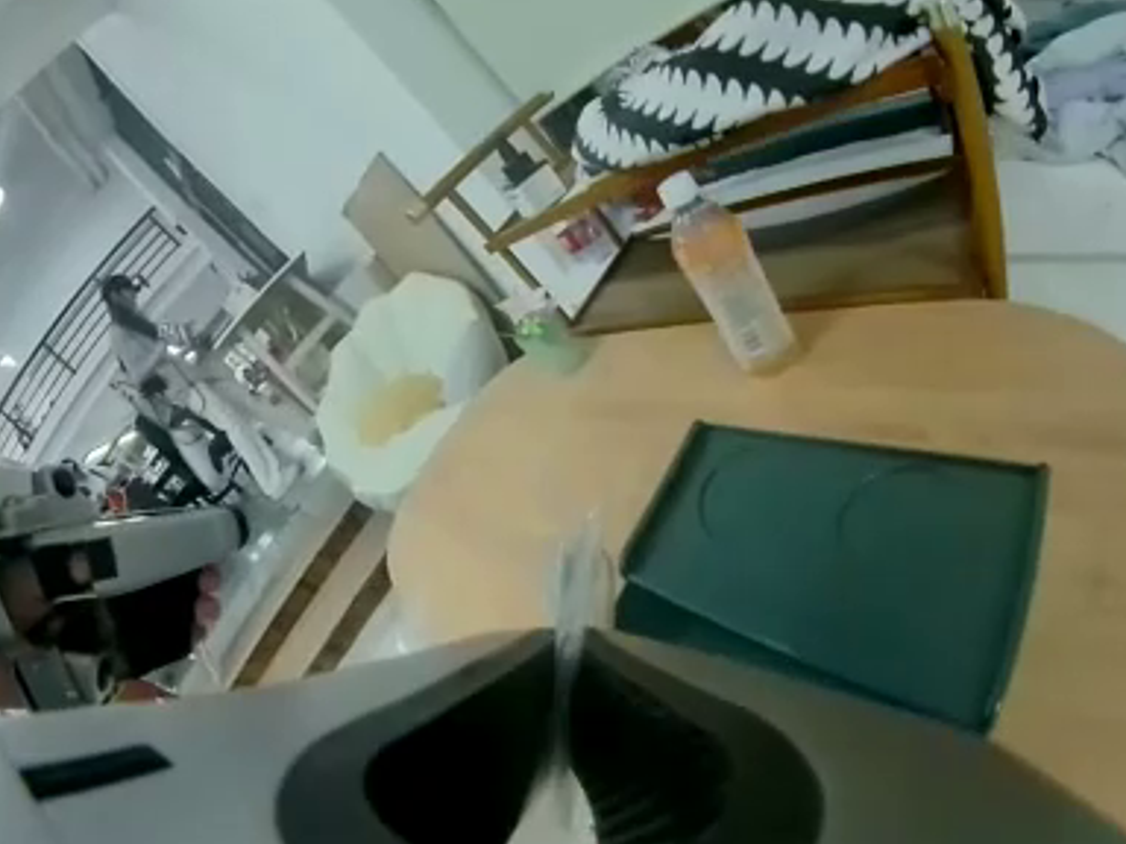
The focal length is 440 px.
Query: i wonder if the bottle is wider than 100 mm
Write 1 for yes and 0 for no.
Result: 0
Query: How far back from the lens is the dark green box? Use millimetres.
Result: 238
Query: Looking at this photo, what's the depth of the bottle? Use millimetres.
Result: 369
